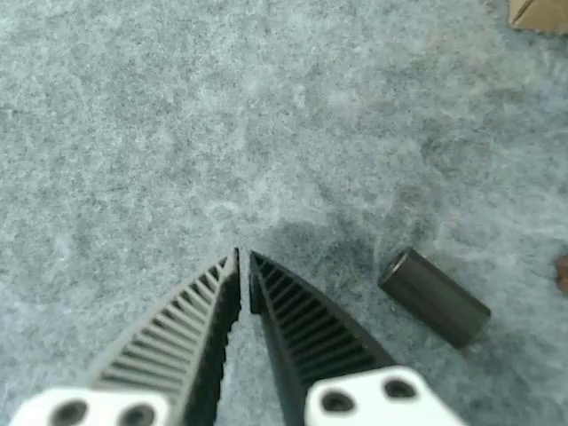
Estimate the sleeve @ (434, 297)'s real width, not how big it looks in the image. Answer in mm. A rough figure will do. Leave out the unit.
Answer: 16
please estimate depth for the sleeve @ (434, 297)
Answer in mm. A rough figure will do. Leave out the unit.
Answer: 126
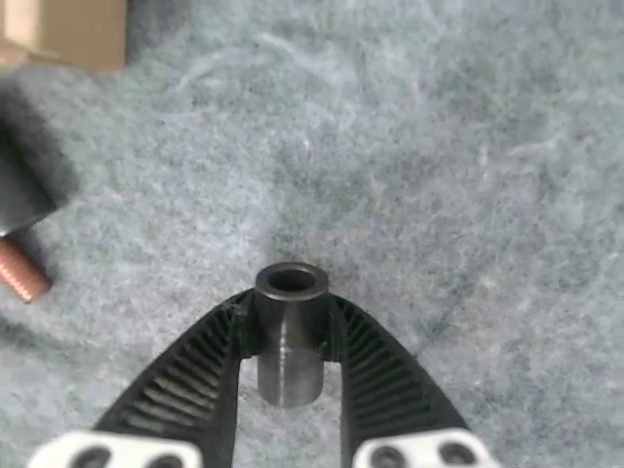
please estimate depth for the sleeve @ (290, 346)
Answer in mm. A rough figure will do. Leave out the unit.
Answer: 111
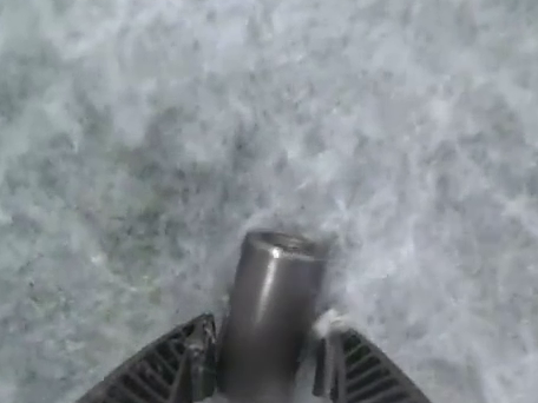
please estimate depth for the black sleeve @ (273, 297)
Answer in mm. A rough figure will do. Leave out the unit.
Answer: 117
